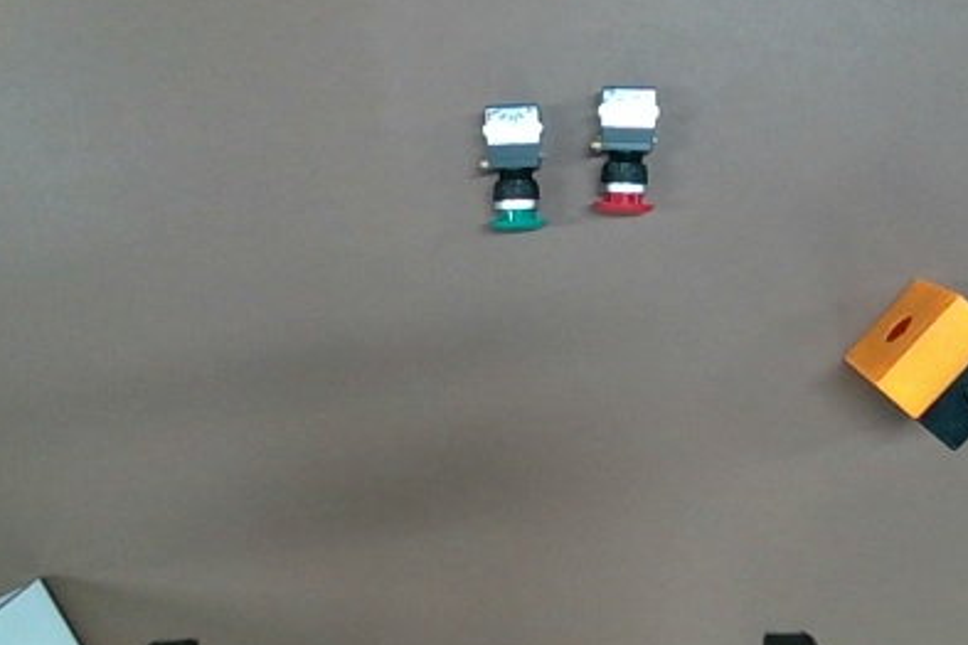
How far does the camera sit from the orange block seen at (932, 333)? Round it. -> 56 cm.
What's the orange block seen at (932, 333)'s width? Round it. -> 7 cm.
